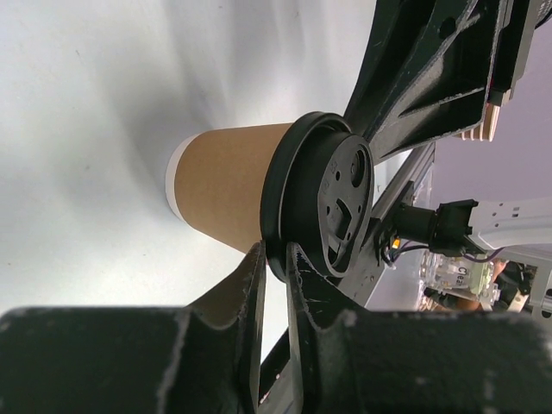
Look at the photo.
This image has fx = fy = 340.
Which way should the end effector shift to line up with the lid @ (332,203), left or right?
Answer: Right.
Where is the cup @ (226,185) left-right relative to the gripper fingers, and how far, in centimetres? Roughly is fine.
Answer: Left: 2 centimetres.
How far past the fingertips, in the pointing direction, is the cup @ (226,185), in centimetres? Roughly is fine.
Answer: About 3 centimetres.
